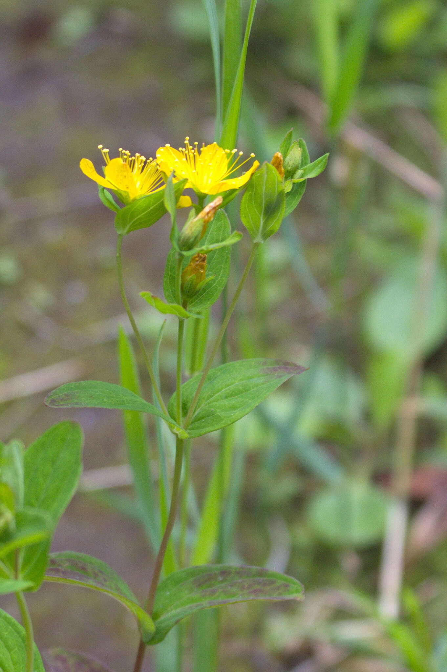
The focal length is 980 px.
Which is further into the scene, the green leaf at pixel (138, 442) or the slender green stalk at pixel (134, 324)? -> the green leaf
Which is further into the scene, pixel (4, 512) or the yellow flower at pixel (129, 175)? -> the yellow flower at pixel (129, 175)
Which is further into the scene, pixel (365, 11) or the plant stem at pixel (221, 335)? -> pixel (365, 11)
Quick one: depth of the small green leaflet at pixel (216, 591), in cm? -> 19.7 centimeters
